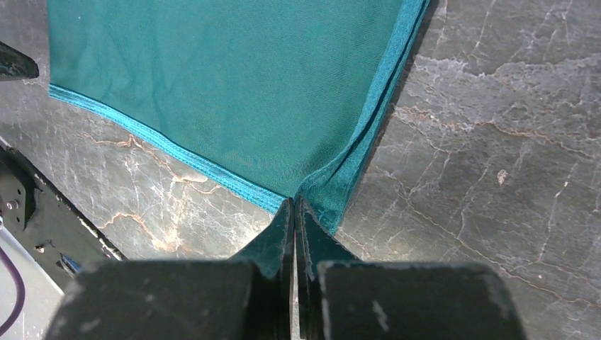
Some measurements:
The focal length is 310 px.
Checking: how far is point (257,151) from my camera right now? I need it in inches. Point (257,151) sits about 6.8 in away.
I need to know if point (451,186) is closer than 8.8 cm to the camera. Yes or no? No
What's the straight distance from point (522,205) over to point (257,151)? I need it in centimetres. I'd say 12.7 cm.
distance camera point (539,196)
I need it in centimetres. I'd say 11.9 cm.
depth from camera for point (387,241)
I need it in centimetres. It's about 15.3 cm away.
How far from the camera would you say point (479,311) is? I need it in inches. It's 1.2 in away.
